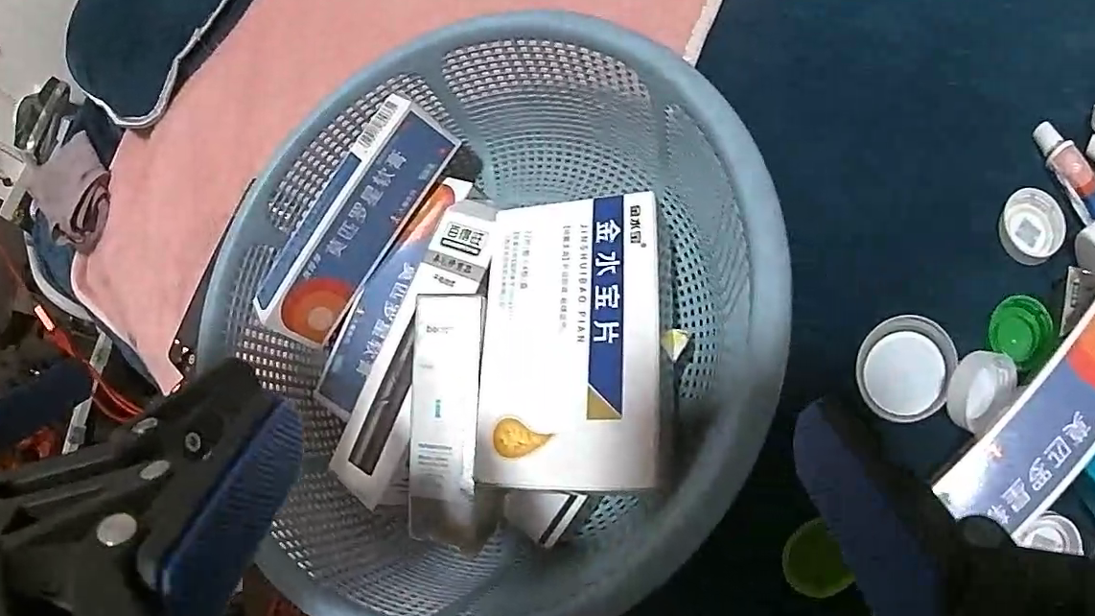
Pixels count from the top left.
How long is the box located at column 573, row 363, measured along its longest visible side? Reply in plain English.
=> That's around 10.0cm.
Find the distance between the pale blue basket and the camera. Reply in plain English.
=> The depth is 25.9cm.
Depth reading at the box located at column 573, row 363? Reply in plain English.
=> 18.9cm or so.
